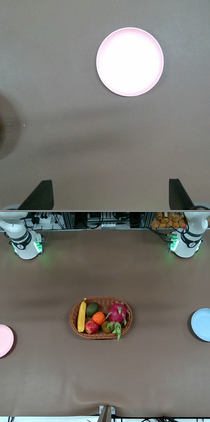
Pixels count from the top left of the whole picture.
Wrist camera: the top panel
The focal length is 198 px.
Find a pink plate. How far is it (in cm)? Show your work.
Position in the image: (130, 61)
Edges: (129, 27), (129, 96)
Span in pixels = 96 - 27 = 69 px
True span ~ 19.7 cm
Distance from the camera = focal length * true span / span in pixels = 198 * 19.7 / 69 = 56.5 cm
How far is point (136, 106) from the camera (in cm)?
62.0
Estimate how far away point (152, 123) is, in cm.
62.9
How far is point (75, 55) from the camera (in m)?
0.596
